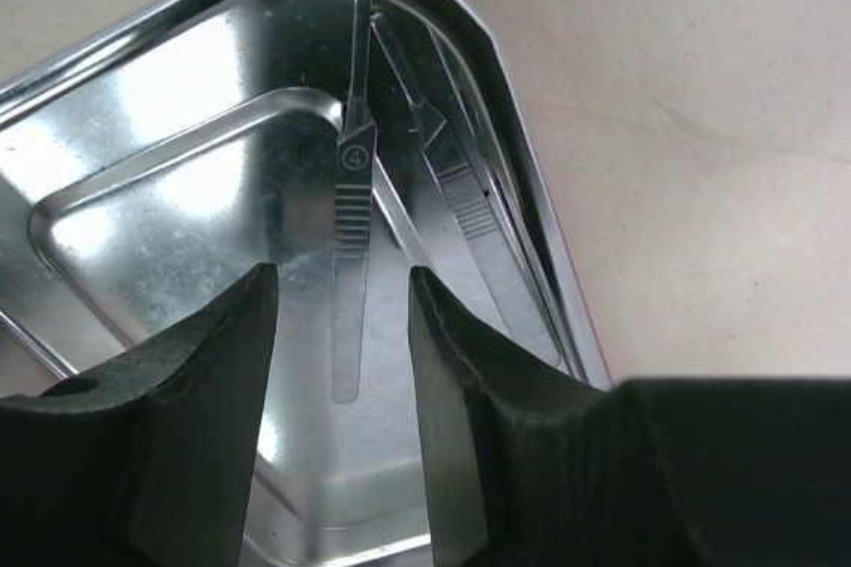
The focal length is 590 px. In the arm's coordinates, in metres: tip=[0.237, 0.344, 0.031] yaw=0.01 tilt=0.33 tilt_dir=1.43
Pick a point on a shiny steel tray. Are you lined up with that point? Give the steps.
Shiny steel tray: pixel (89, 201)
Spot straight below the gripper: (340, 258)
Error right in the picture ≈ -0.062 m
Error up in the picture ≈ 0.019 m
Picture right, in the arm's axes = (cos(yaw), sin(yaw)) = (cos(0.01), sin(0.01)) = (1.000, 0.010)
Picture up, in the arm's axes = (-sin(yaw), cos(yaw)) = (-0.010, 1.000)
Move = error right × picture right + error up × picture up = -0.062 × (1.000, 0.010) + 0.019 × (-0.010, 1.000) = (-0.062, 0.018) m
Target = tip + move = (0.237, 0.344) + (-0.062, 0.018) = (0.175, 0.362) m
Distance to move = √((-0.062)² + 0.018²) = 0.065 m
Lined up (within 0.02 m)? 0.065 ≥ 0.02, so no
